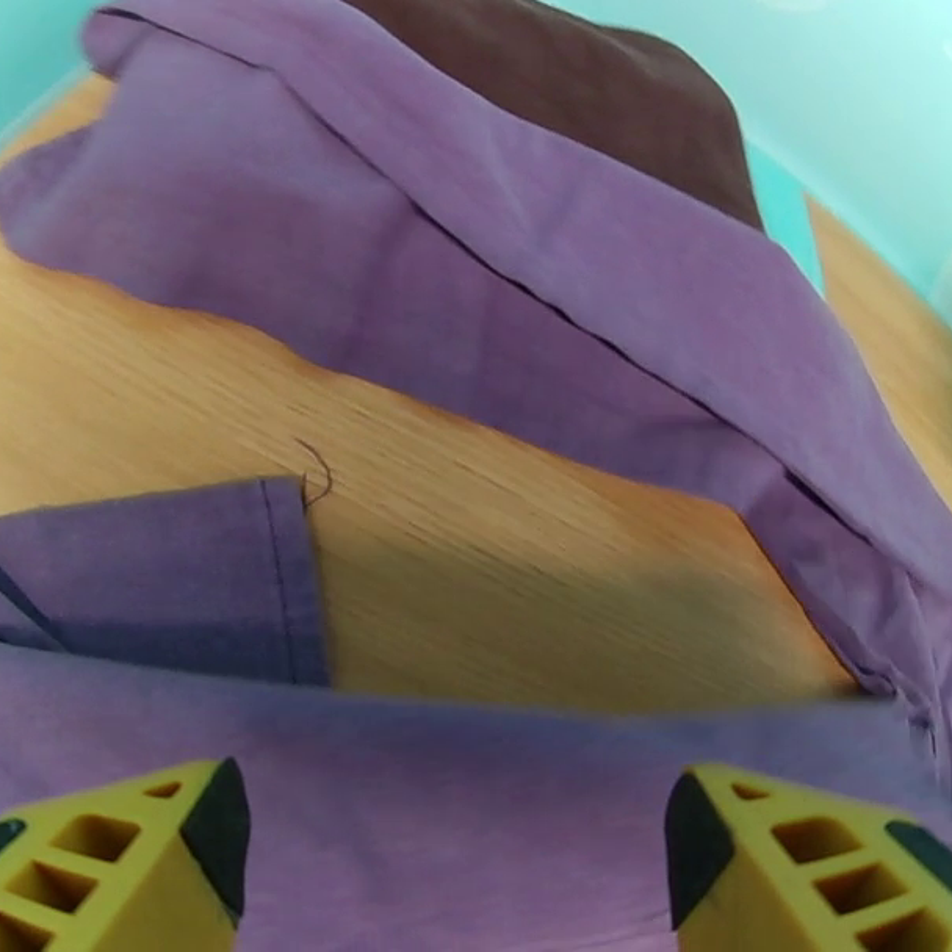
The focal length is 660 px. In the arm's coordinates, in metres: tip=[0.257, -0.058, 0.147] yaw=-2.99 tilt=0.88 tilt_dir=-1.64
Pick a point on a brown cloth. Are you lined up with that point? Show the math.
Brown cloth: pixel (617, 91)
Going straight down, the gripper lands at: (377, 764)
Error right in the picture ≈ 0.101 m
Error up in the picture ≈ 0.308 m
Picture right, in the arm's axes = (cos(yaw), sin(yaw)) = (cos(-2.99), sin(-2.99)) = (-0.989, -0.151)
Picture up, in the arm's axes = (-sin(yaw), cos(yaw)) = (0.151, -0.989)
Move = error right * picture right + error up * picture up = 0.101 * (-0.989, -0.151) + 0.308 * (0.151, -0.989) = (-0.053, -0.320) m
New position = tip + move = (0.257, -0.058) + (-0.053, -0.320) = (0.204, -0.378) m
Length of the move = sqrt((-0.053)^2 + (-0.320)^2) = 0.324 m
Lined up (within 0.02 m)? 0.324 >= 0.02, so no
